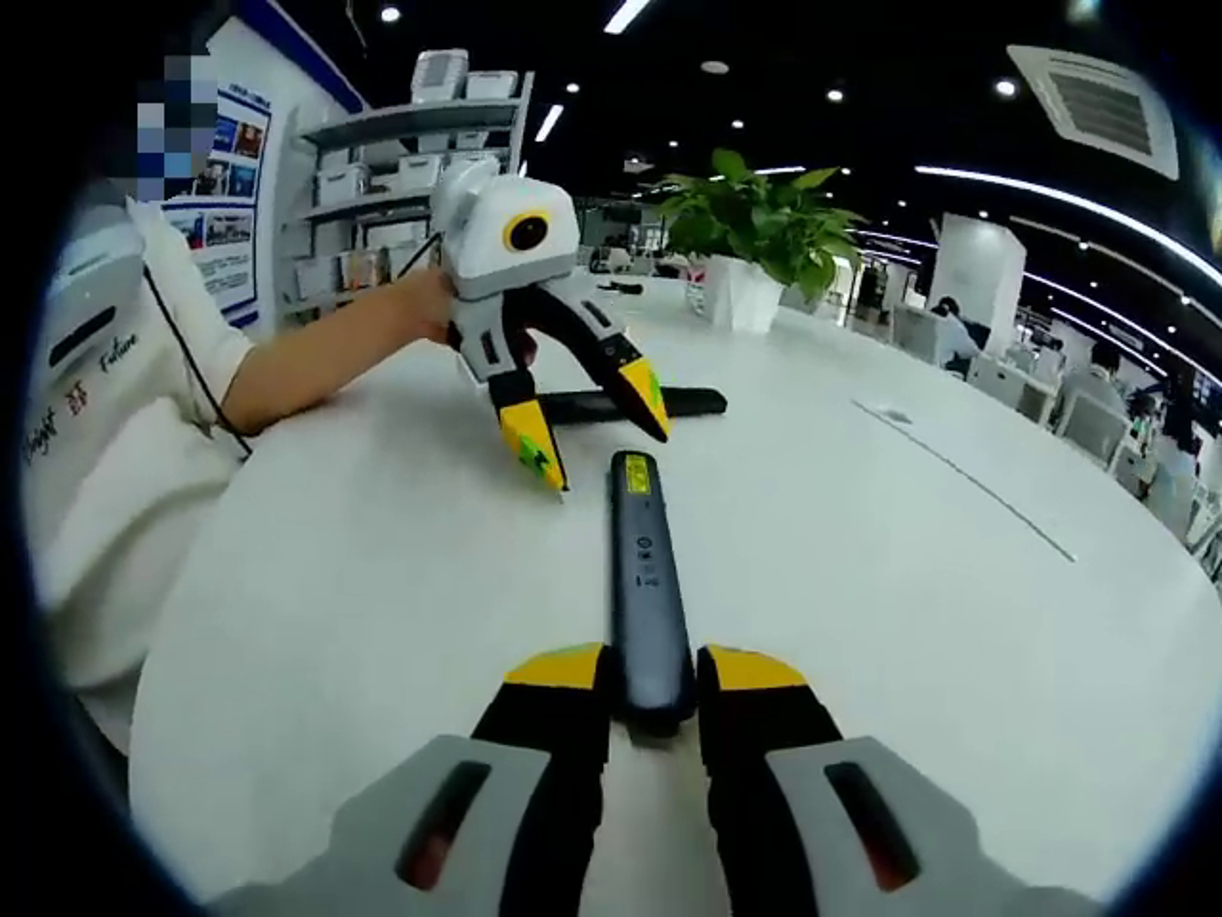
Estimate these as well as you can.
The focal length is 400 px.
Operator: To grasp the slim dark laser pointer seen at (642, 574), what opening width is needed? (Unit: centimeters)
Robot: 2.4
Operator: Measure the straight-line distance from the white table seen at (919, 574) to the slim dark laser pointer seen at (642, 574). (Unit: centimeters)
Robot: 14.5
Operator: Any idea how far the potted plant seen at (764, 230) is from the black remote seen at (697, 402)? (Unit: centimeters)
Robot: 39.0
